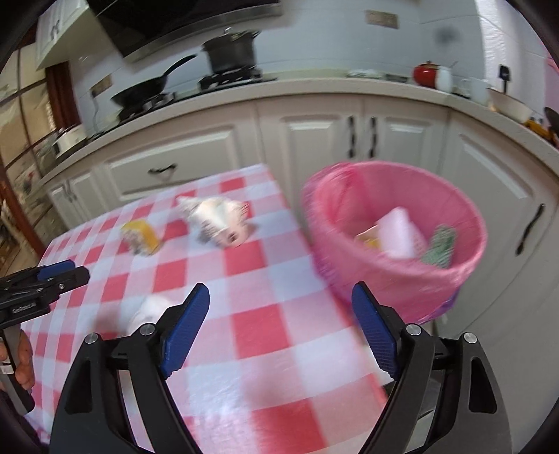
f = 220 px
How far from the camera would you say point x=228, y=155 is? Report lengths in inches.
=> The camera is 24.7 inches from point x=228, y=155.
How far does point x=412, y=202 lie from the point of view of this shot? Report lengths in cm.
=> Approximately 32.5 centimetres.
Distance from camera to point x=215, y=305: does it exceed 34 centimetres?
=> nope
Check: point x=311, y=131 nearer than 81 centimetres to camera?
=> yep
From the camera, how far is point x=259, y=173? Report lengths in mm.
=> The depth is 488 millimetres.
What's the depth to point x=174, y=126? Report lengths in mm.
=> It's about 554 millimetres away.
